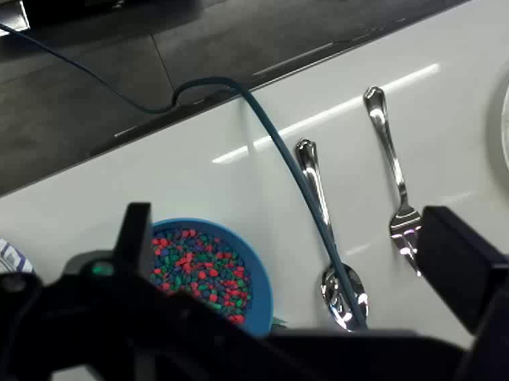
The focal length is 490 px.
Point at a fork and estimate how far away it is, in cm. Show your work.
Location: (393, 167)
Endpoints: (377, 86), (414, 271)
Span in pixels = sqrt((414 - 377)^2 + (271 - 86)^2) = 189 px
Real span: about 21.5 cm
Distance from the camera = focal length * real span / span in pixels = 490 * 21.5 / 189 = 55.7 cm
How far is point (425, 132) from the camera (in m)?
0.562
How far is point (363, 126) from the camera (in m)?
0.545
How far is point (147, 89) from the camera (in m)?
1.358
